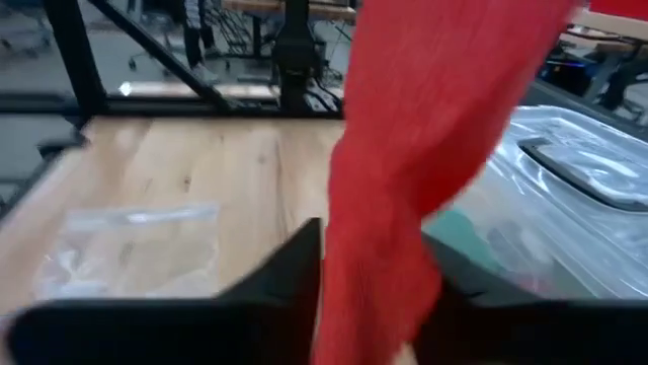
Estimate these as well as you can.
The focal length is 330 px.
1. Distance from camera: which is greater, pixel [375, 269] or pixel [8, 121]? Tell me briefly.
Pixel [8, 121] is deeper.
2. Distance from camera: which is greater, pixel [493, 241] or pixel [287, 265]? Tell me briefly.
Pixel [493, 241] is deeper.
3. Distance from camera: which is greater, pixel [103, 147] or pixel [587, 195]? Tell me briefly.
Pixel [103, 147] is deeper.
4. what depth is pixel [212, 93] at
Give it in millimeters. No need to be exact. Tell me briefly.
Estimated at 603 millimeters.
